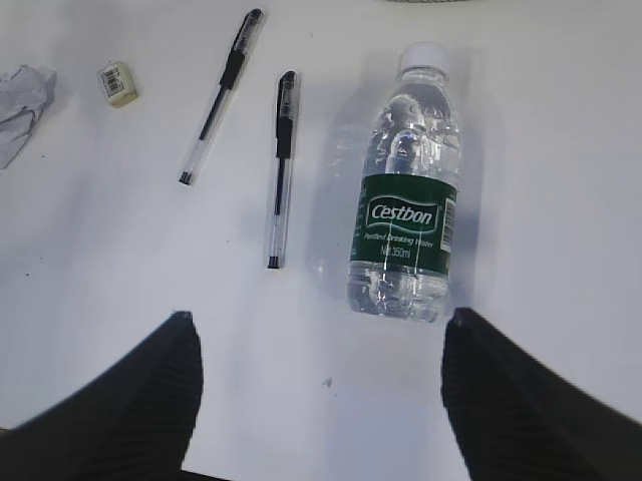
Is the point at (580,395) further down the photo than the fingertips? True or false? True
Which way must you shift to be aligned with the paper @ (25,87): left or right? Left
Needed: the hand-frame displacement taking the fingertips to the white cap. Right by 2.8 inches, then up by 1.6 inches, then forward by 9.0 inches
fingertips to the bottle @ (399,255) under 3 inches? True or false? False
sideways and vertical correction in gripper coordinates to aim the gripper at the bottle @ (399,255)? Right by 1.9 inches, then down by 2.3 inches
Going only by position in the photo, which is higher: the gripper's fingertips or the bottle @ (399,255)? The bottle @ (399,255)
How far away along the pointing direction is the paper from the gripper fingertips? 13.9 inches
